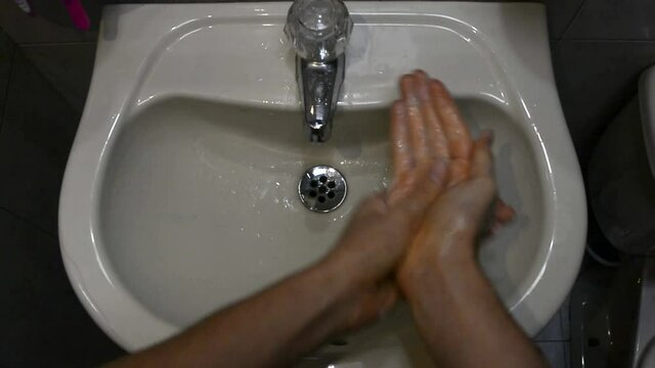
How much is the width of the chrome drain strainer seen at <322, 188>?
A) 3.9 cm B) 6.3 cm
B
